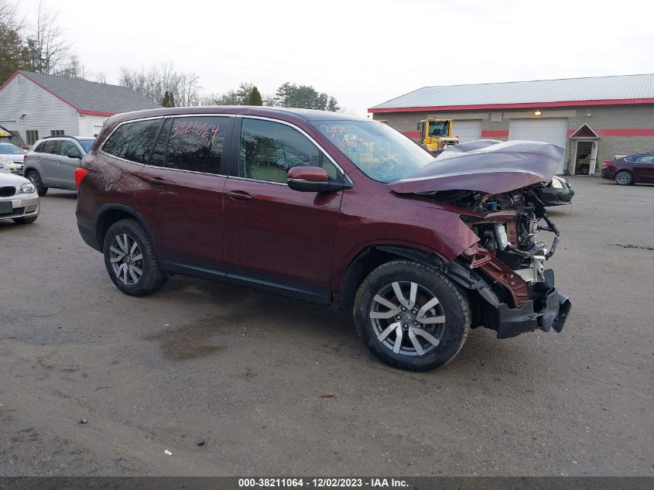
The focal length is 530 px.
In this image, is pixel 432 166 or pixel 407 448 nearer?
pixel 407 448

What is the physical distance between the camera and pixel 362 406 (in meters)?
3.48

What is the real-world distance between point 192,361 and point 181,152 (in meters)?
2.14

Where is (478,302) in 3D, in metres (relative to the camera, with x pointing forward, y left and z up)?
(3.92, -1.13, -0.43)

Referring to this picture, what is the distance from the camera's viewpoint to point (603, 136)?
30.8 meters

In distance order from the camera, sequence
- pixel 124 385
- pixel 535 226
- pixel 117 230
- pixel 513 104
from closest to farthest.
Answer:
pixel 124 385
pixel 535 226
pixel 117 230
pixel 513 104

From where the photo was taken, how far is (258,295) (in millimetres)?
5871

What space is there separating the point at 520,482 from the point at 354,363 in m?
1.65

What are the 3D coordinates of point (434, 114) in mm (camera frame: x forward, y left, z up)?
(35719, -7306, 8830)

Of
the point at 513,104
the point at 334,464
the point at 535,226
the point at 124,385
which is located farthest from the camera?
the point at 513,104

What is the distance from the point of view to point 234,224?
4.73 metres

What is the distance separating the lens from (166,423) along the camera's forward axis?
10.7 feet

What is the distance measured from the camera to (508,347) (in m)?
4.50

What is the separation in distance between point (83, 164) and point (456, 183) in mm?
4375

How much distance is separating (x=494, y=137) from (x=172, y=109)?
31.2 meters

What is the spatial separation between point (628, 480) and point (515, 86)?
1526 inches

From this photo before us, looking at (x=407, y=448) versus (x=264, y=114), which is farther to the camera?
(x=264, y=114)

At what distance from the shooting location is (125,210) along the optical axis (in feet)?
18.0

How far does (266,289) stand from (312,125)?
1477mm

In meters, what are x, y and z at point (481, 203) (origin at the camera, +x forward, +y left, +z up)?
(3.90, -1.14, 0.31)

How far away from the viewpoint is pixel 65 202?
46.5 ft

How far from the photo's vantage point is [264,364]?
4.11 metres
